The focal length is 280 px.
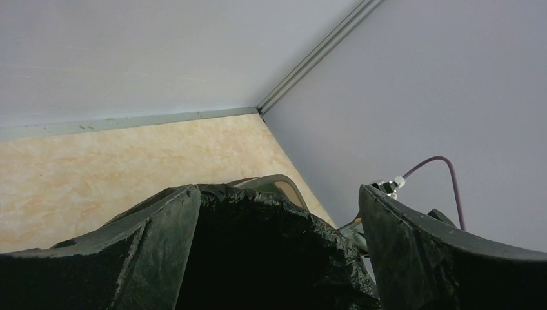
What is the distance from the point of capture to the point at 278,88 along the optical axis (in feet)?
2.89

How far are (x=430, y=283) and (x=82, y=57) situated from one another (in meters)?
0.46

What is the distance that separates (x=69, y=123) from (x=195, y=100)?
262mm

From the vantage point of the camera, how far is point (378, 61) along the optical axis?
73.8 centimetres

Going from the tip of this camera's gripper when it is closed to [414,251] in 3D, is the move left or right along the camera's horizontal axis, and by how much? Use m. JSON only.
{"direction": "right", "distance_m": 0.044}

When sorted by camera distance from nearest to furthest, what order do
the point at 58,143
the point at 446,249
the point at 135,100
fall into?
1. the point at 446,249
2. the point at 58,143
3. the point at 135,100

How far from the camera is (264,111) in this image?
3.043ft

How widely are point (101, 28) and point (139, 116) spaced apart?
0.717 feet

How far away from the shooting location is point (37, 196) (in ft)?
1.12

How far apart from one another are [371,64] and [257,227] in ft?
2.19

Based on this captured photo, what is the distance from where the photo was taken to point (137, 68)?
1.474 feet

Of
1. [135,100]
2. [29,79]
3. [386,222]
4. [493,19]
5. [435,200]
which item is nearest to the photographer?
[386,222]

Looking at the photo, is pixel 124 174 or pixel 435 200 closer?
pixel 124 174

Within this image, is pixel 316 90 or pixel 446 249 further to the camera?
pixel 316 90

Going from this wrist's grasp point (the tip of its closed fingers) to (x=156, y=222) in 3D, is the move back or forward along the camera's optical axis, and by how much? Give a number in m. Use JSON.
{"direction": "back", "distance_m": 0.053}

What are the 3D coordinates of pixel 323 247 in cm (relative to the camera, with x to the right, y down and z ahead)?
(3.8, 7.6, 23.2)

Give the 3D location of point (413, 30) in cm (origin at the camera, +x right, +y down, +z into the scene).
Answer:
(33.5, -30.8, 68.5)

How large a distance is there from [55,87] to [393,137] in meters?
0.73

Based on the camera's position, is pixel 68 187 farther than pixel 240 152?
No

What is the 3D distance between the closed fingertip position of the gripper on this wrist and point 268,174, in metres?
0.57

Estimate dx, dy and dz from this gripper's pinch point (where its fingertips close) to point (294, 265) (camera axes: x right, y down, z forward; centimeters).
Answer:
(1.4, 7.4, 8.7)

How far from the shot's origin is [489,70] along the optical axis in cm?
62.6

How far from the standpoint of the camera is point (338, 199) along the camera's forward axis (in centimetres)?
87.4

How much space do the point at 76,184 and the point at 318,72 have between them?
660mm

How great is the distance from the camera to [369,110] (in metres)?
0.78

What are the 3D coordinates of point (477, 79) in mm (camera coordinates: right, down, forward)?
(465, -177, 641)

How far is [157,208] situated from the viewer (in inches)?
4.12
